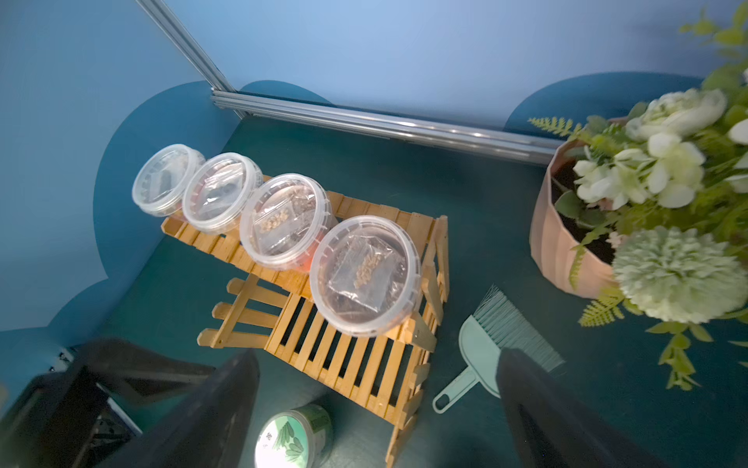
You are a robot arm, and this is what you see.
[request] Distance, please: fingertips to the end seed container seen at (367,275). (Unit: meters) Return JSON.
[reply] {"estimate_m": 0.069}
